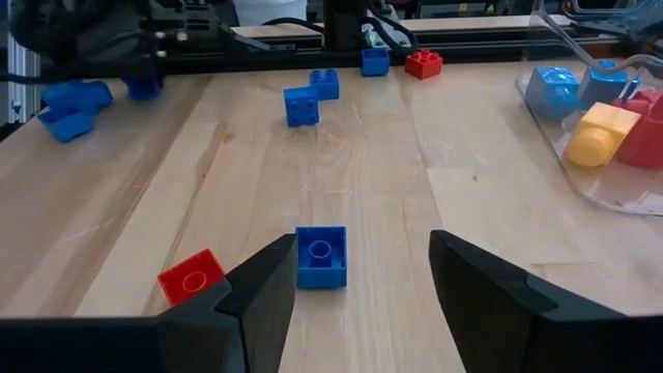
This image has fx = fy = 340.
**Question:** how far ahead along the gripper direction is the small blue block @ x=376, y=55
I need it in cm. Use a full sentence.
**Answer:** The small blue block @ x=376, y=55 lies ahead of the gripper tips, along the gripper axis, by 35.5 cm.

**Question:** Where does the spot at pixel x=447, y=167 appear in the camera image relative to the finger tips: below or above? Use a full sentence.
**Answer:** In the camera image, the spot at pixel x=447, y=167 is above the finger tips.

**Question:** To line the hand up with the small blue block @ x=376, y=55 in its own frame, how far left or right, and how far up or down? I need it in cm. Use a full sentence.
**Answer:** Aligning the claw with the small blue block @ x=376, y=55 in the gripper's frame takes 4.4 cm right and 6.4 cm up.

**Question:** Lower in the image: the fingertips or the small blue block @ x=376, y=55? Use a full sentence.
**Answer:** In the image, the fingertips appear lower than the small blue block @ x=376, y=55.

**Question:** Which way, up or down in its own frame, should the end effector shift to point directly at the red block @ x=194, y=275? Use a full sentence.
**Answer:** In the gripper frame, pointing straight at the red block @ x=194, y=275 requires the gripper to move down.

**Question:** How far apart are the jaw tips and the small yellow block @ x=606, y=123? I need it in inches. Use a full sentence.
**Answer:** Right now, the small yellow block @ x=606, y=123 is 10.5 in from the gripper tips.

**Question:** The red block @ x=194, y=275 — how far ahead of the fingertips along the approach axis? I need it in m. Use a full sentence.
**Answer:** The forward offset of the red block @ x=194, y=275 from the gripper's fingertips along the approach axis is 0.065 m.

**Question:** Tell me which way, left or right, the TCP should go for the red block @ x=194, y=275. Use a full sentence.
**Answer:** Measured against the claw, the red block @ x=194, y=275 lies left.

